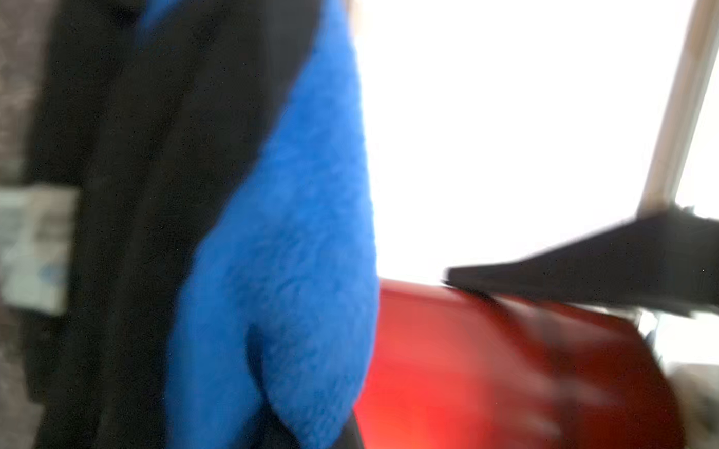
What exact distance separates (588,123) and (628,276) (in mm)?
468

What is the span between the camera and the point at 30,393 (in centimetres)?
13.5

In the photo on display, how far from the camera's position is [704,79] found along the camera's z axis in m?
0.422

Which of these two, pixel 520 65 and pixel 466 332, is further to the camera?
pixel 520 65

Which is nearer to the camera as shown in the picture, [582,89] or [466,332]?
[466,332]

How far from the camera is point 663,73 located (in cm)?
44.8

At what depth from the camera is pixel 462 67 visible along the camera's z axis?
49.6 centimetres

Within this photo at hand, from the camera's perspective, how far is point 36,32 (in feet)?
0.369

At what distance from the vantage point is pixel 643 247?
3.45 inches

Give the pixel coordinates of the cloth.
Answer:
(289, 216)

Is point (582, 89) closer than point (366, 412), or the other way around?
point (366, 412)

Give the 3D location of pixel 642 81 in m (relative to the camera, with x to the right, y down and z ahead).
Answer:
(0.332, -0.162, 0.454)

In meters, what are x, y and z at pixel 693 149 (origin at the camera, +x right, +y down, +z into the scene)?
(0.363, -0.080, 0.433)

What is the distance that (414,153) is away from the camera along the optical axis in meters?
0.539

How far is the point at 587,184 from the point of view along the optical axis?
1.625ft

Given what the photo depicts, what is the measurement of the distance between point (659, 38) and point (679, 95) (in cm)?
6.5

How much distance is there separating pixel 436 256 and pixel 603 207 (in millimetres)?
219

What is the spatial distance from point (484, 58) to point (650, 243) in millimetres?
467
